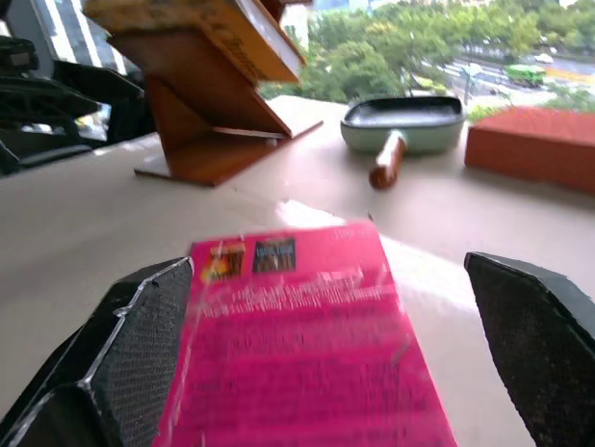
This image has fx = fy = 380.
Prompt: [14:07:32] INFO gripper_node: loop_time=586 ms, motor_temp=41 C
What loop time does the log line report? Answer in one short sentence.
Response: The log line reports a loop time of 586 ms.

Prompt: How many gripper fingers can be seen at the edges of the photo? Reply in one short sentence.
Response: Two gripper fingers can be seen.

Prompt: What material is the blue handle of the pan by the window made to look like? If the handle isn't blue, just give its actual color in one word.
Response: Brown

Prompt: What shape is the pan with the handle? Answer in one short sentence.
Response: The pan is rectangular with rounded corners.

Prompt: How far is the pink book at [298, 351] from me, looking through this camera? No need to be exact. Don't use digits.
Response: seventeen centimetres

